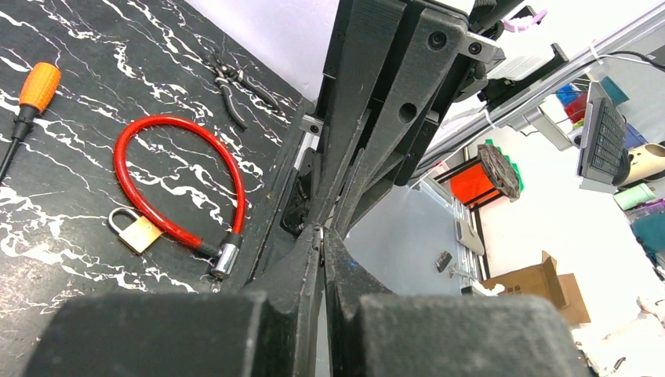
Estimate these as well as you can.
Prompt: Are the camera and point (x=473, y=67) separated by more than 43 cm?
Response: No.

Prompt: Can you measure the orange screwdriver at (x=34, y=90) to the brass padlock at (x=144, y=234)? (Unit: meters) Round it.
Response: About 0.20 m apart.

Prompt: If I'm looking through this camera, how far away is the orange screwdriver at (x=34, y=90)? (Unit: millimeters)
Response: The depth is 376 mm.

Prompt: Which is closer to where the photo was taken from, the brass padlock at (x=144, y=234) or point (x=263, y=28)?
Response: the brass padlock at (x=144, y=234)

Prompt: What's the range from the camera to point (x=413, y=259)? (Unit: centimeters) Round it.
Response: It's about 74 cm away.

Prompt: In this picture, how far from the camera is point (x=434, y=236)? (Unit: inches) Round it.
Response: About 33 in.

